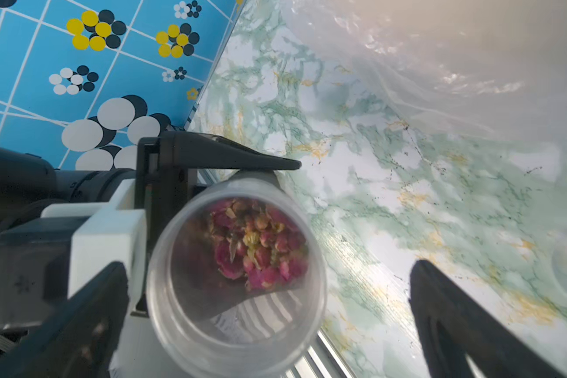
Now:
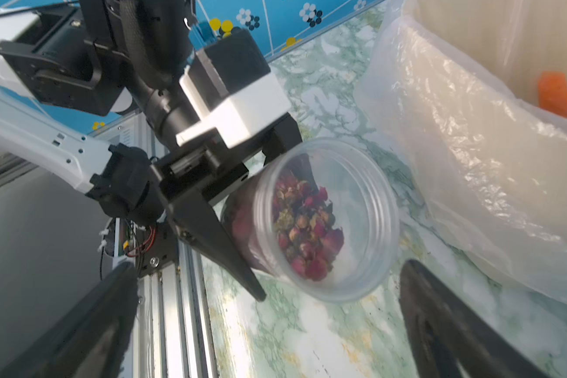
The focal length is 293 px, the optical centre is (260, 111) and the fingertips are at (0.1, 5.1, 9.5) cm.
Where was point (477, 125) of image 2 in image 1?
[373, 6]
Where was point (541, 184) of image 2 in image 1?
[469, 32]
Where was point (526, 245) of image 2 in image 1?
[496, 103]
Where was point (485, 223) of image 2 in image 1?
[448, 104]
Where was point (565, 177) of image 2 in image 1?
[488, 10]
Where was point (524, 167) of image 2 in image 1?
[443, 23]
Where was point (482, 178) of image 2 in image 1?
[414, 60]
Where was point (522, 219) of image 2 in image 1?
[476, 81]
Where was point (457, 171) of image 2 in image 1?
[388, 66]
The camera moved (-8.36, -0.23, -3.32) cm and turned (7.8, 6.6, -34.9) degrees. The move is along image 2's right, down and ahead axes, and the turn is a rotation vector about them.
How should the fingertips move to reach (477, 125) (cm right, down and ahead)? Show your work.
Same point in image 1: (373, 6)
Lens distortion: small
Corrected for the turn = (373, 6) rotated by (-7.8, -6.6, 34.9) degrees = (361, 118)
Shift in x = 361 - 477 = -116 px
Pixels from centre = 361 - 260 = 101 px
Depth = (focal length · move right - pixels from centre · move ahead) / shift = (293 · (-8.36) - 101 · (-3.32)) / (-116) = (-2449.48 - (-335.32)) / (-116) = -2114.16 / (-116) = 18.2 cm
Right of the camera = (x - centre x) · depth / focal length = (477 - 260) · 18.2 / 293 = 13.5 cm
Down from the camera = (y - centre y) · depth / focal length = (125 - 111) · 18.2 / 293 = 0.9 cm
Offset = (right, down, depth) - fingertips = (13.5, 0.9, 18.2) - (0.1, 5.1, 9.5) = (13.4, -4.2, 8.7) cm
Would closing now pinch that exact spot? no
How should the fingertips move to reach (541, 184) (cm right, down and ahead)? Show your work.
Same point in image 1: (469, 32)
Lens distortion: small
Corrected for the turn = (469, 32) rotated by (-7.8, -6.6, 34.9) degrees = (419, 189)
Shift in x = 419 - 541 = -122 px
Pixels from centre = 419 - 260 = 159 px
Depth = (focal length · move right - pixels from centre · move ahead) / shift = (293 · (-8.36) - 159 · (-3.32)) / (-122) = (-2449.48 - (-527.88)) / (-122) = -1921.6 / (-122) = 15.8 cm
Right of the camera ≈ 15.2 cm
Down from the camera ≈ 3.7 cm
Offset = (right, down, depth) - fingertips = (15.2, 3.7, 15.8) - (0.1, 5.1, 9.5) = (15.1, -1.4, 6.3) cm
Would closing now pinch that exact spot? no
